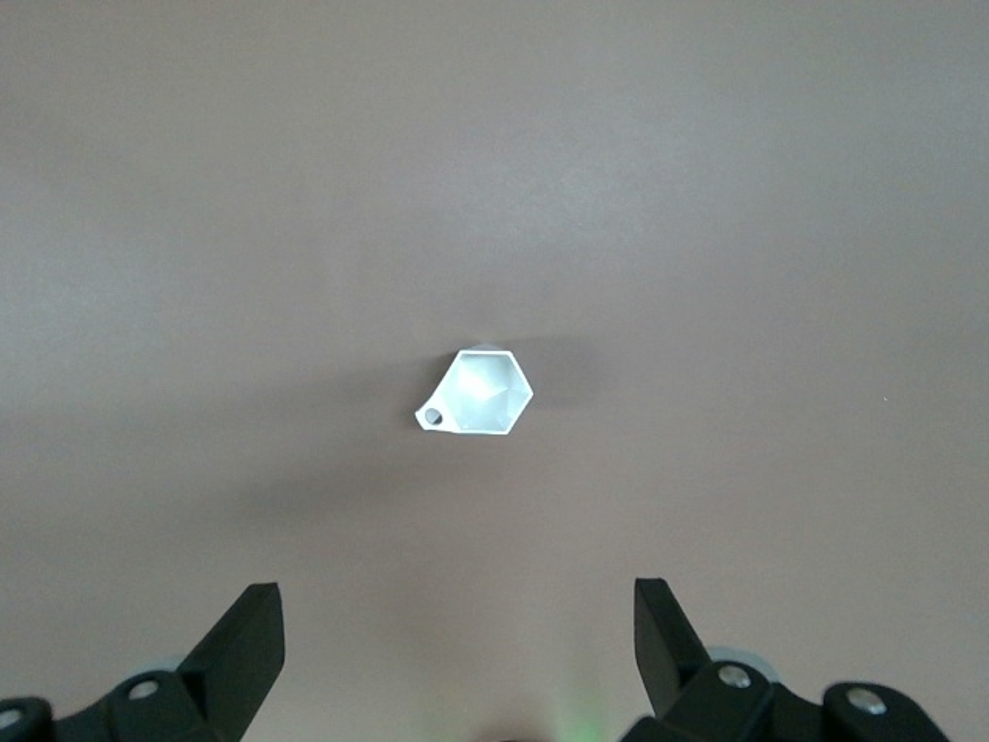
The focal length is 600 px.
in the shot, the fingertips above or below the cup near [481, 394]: below
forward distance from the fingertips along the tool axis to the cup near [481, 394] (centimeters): 42.2
